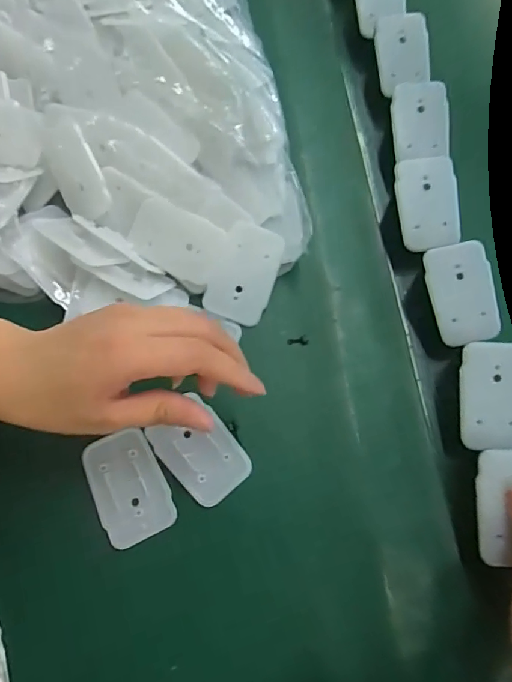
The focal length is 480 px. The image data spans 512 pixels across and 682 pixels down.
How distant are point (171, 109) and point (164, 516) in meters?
0.276

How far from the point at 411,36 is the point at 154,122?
0.719ft

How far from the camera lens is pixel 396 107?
0.367m

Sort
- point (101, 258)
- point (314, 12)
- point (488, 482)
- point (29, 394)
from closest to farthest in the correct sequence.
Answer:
point (29, 394), point (488, 482), point (101, 258), point (314, 12)

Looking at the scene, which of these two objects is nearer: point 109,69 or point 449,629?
point 449,629

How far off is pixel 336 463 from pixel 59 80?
342mm

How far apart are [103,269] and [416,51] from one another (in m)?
0.303

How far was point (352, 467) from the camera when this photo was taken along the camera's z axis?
13.38 inches

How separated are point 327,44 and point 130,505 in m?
0.433

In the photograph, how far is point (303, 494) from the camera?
0.371 metres

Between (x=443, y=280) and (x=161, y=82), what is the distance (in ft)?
0.757

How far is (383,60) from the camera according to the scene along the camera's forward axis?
39.3cm

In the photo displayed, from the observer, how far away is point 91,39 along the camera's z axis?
335 mm

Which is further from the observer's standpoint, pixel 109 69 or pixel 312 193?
pixel 312 193

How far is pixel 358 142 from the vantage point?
0.403 meters

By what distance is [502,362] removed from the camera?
30.2 centimetres

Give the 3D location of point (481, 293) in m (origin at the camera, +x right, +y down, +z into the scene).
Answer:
(0.153, -0.032, 0.323)

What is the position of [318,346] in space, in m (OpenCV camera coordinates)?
(0.044, 0.004, 0.338)

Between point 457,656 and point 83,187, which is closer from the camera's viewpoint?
point 457,656

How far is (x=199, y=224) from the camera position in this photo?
335mm

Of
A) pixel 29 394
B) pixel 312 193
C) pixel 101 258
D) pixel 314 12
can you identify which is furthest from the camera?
pixel 314 12

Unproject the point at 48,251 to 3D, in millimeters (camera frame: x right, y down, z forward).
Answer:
(-144, -63, 332)

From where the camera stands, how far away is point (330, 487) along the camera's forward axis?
353 mm
